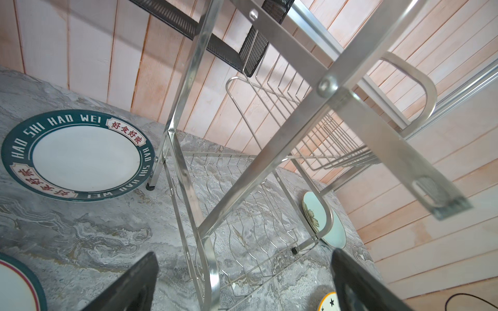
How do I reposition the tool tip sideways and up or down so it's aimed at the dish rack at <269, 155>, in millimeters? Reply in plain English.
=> The move is 17 millimeters right and 36 millimeters up.
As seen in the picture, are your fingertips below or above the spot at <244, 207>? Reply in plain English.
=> The fingertips appear below the spot at <244, 207> in the picture.
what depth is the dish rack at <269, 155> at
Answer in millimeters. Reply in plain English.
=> I'd estimate 119 millimeters.
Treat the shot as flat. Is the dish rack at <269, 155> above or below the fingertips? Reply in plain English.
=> In the shot, the dish rack at <269, 155> is above the fingertips.
